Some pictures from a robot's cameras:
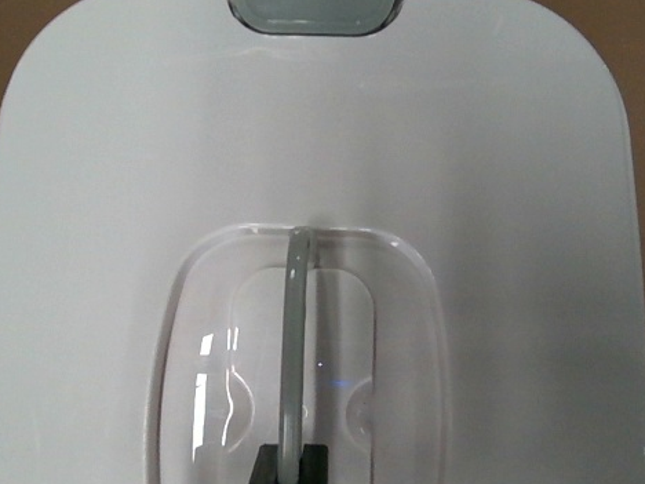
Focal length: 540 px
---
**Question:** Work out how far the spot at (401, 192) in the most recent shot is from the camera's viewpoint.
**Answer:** I'd estimate 200 mm.

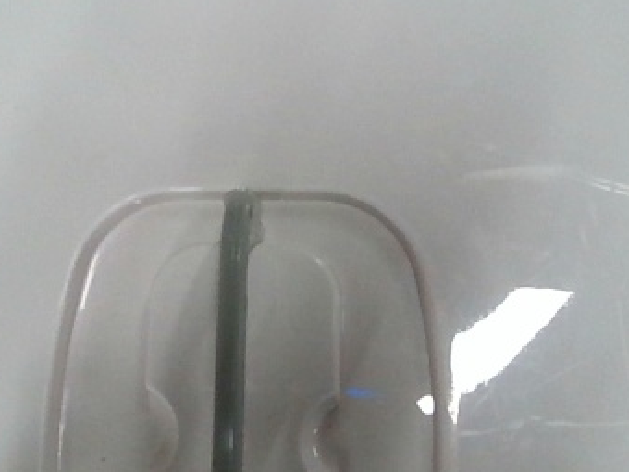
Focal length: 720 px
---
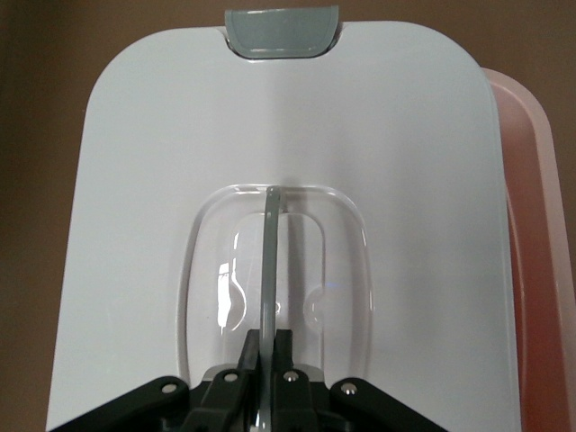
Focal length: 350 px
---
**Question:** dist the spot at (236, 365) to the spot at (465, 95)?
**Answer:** Roughly 185 mm in a straight line.

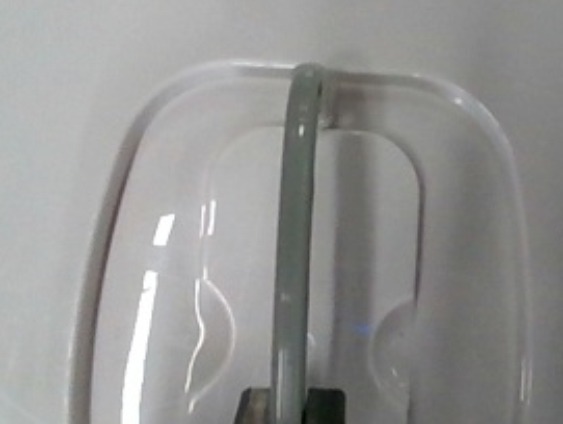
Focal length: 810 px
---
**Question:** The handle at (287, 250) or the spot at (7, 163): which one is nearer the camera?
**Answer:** The handle at (287, 250) is closest.

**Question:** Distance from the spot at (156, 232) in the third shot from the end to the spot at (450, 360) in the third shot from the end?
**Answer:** roughly 83 mm

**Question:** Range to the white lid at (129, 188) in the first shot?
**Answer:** 201 mm from the camera.

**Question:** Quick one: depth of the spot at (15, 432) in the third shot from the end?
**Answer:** It's roughly 175 mm from the lens.

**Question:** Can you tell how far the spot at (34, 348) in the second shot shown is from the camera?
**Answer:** That's 180 mm.

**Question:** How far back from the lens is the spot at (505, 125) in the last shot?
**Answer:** The depth is 180 mm.

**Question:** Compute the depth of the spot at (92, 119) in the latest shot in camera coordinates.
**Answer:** That's 190 mm.

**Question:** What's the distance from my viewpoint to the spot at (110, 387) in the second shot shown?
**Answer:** Somewhere near 182 mm.

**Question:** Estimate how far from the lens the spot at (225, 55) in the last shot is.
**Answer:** 190 mm.

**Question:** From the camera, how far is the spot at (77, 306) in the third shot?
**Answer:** The spot at (77, 306) in the third shot sits about 179 mm away.

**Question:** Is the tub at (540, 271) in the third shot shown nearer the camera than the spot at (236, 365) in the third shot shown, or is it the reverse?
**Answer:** It looks like the spot at (236, 365) in the third shot shown is nearer.

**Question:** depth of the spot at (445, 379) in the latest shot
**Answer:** That's 175 mm.

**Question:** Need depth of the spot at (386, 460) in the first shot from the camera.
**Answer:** Somewhere near 174 mm.

